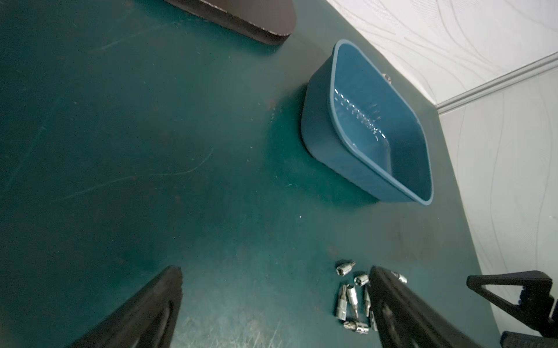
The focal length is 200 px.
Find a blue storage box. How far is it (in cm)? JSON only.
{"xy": [363, 134], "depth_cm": 33.6}
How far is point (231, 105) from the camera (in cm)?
20.3
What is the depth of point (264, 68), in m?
0.244
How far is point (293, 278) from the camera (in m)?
0.196
